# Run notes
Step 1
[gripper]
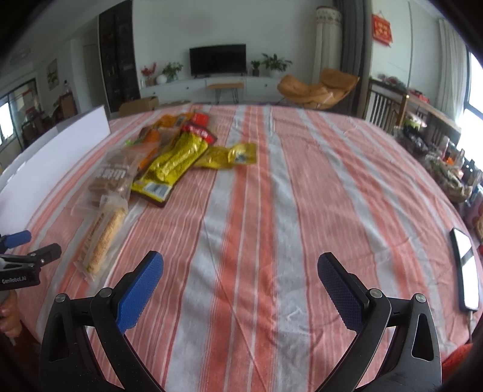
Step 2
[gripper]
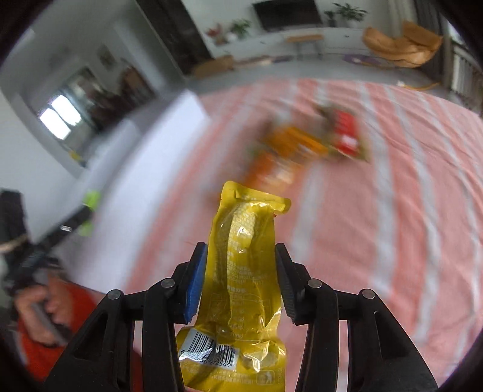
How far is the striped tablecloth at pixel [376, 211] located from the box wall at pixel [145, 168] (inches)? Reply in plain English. approx 16.1 inches
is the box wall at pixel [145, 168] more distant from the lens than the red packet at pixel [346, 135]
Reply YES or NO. YES
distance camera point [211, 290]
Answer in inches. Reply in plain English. Roughly 3.9 inches.
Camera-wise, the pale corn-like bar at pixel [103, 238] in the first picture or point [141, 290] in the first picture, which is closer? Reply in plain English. Point [141, 290] in the first picture is closer.
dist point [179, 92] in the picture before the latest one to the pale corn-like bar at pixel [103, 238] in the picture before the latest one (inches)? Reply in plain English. That's roughly 118.5 inches.
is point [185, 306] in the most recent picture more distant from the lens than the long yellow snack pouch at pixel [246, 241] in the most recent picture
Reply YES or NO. NO
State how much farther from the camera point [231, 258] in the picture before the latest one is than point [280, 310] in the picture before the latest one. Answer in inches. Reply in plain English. Estimated 1.6 inches.
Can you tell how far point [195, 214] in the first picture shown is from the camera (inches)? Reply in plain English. Depth: 8.6 inches.
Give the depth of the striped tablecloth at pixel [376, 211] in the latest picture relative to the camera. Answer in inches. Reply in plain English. 7.4 inches from the camera.
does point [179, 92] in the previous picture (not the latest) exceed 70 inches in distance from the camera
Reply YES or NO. YES
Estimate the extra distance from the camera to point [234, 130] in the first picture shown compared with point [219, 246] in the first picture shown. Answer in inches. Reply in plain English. by 8.6 inches
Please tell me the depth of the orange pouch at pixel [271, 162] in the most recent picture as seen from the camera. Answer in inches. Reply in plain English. I'd say 10.2 inches.
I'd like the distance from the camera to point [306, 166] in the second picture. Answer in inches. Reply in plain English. It's roughly 10.4 inches from the lens.
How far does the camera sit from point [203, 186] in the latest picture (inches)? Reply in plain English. It's roughly 12.6 inches from the lens.
